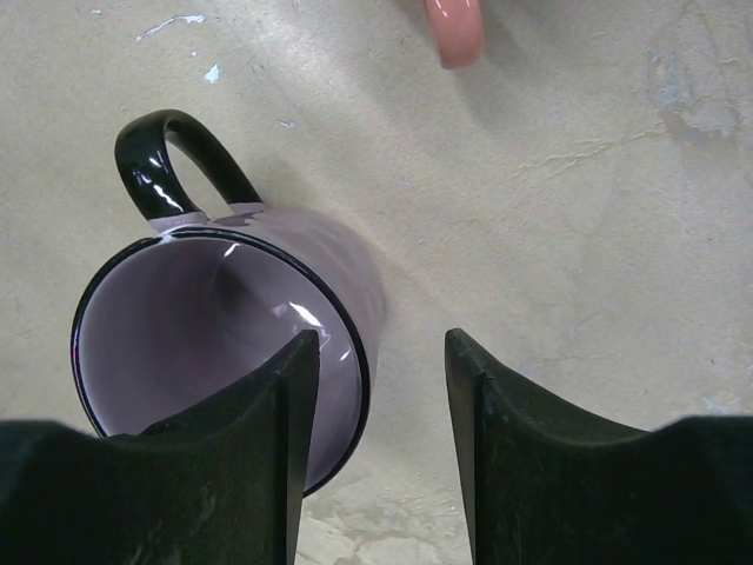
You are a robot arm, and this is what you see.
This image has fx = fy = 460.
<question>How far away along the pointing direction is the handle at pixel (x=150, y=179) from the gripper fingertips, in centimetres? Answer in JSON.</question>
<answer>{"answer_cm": 2.1}</answer>
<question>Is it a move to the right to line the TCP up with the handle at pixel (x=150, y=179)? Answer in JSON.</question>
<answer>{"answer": false}</answer>
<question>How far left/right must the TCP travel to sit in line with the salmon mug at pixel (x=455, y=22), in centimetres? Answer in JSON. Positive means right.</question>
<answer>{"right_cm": 2.0}</answer>
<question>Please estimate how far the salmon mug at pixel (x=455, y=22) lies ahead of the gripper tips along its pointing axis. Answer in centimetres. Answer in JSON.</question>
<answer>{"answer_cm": 4.7}</answer>
